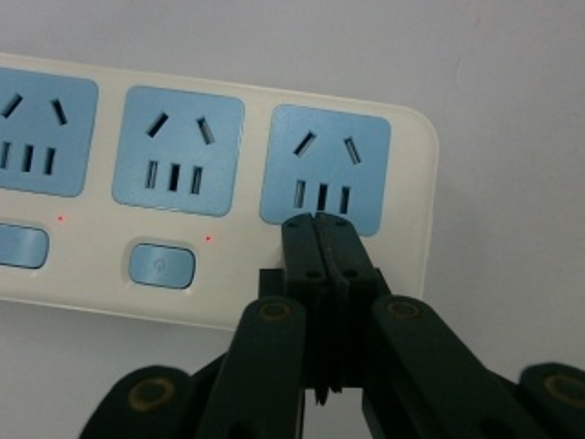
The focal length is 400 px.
Question: How far does the spot at 543,83 lie from the point of view of this shot?
Answer: 14.8 centimetres

Question: Point to any end socket, then give the depth in cm.
Answer: 326,165, 11.3 centimetres

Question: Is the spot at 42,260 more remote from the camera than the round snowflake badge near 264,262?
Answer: This photo doesn't show any round snowflake badge.

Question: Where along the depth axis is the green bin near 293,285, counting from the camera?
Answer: There isn't a green bin in this view.

Question: what depth is the white table near 553,138 at
Answer: 14.7 centimetres

